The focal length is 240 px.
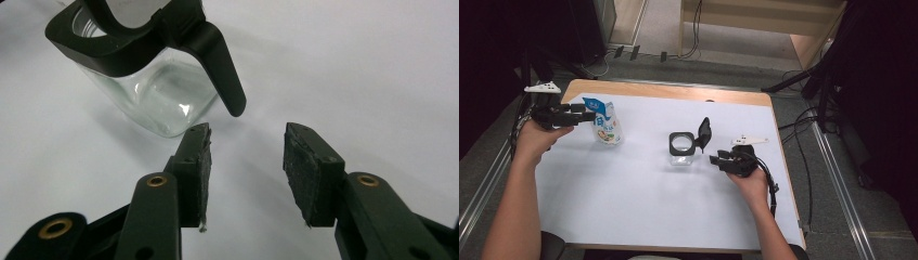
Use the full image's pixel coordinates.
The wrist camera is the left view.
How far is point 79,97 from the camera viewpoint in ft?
0.730

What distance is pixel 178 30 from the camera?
0.105 metres

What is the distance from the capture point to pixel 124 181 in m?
0.162

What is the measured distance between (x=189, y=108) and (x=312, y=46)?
4.44 inches

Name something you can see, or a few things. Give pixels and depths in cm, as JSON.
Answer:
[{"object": "jar", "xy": [157, 103], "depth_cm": 19.4}]

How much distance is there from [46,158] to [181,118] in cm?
11.7

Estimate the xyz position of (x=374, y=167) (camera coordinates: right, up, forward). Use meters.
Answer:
(0.083, -0.021, 0.133)

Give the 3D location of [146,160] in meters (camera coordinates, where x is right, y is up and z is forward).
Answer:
(-0.059, -0.022, 0.168)

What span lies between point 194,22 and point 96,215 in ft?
0.441

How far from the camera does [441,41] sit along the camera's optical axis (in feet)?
0.557

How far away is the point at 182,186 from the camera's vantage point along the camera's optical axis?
0.239ft

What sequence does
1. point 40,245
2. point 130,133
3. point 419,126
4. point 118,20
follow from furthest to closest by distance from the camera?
point 130,133
point 419,126
point 118,20
point 40,245

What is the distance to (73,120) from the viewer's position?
206 mm

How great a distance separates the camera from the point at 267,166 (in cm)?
14.7

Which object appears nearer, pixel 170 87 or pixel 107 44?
pixel 107 44

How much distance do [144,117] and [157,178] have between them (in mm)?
129

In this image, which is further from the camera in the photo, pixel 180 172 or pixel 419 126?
pixel 419 126

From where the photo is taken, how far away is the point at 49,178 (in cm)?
17.8
